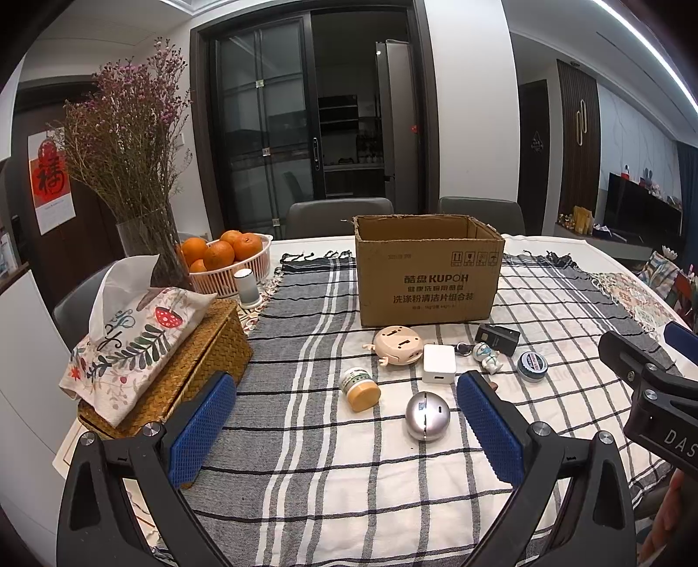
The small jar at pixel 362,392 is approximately 37 mm in width.
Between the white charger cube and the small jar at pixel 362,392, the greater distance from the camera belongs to the white charger cube.
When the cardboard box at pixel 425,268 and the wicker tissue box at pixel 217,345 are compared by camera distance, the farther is the cardboard box.
